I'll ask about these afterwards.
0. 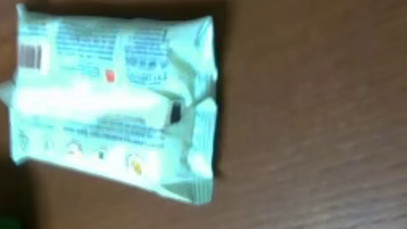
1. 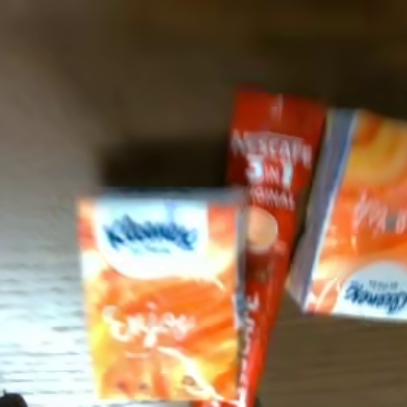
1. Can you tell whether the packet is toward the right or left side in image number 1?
right
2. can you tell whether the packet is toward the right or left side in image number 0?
left
